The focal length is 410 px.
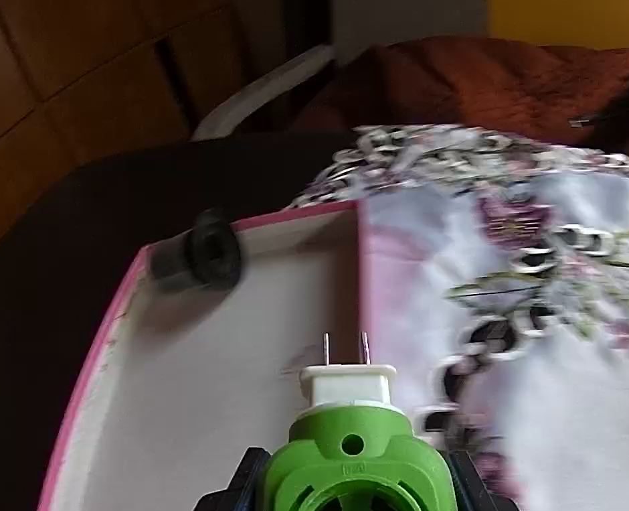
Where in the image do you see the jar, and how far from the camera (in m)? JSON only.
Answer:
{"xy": [199, 260], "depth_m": 0.265}

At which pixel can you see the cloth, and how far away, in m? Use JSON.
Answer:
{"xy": [593, 297], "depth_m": 0.209}

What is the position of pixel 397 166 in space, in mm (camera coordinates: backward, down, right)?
(-353, -80, 71)

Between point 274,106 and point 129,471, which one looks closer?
point 129,471

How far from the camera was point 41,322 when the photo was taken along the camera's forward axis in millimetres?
366

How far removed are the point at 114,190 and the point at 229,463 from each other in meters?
0.490

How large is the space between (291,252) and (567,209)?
8.40 inches

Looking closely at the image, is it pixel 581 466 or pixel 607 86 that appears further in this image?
pixel 607 86

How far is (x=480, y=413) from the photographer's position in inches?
6.91

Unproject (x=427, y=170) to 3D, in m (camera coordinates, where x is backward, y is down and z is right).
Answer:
(-0.342, -0.076, 0.095)

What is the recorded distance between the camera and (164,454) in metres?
0.204

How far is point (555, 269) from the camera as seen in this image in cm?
23.2

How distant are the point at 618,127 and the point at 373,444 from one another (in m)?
0.570

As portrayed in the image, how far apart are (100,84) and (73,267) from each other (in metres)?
0.738

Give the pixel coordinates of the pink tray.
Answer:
[359, 297]

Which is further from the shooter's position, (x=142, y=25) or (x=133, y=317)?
(x=142, y=25)

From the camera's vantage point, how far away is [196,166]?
1.647 ft

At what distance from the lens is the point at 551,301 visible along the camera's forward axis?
21.4 centimetres

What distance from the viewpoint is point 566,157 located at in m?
0.324

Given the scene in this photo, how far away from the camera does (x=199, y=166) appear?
499mm
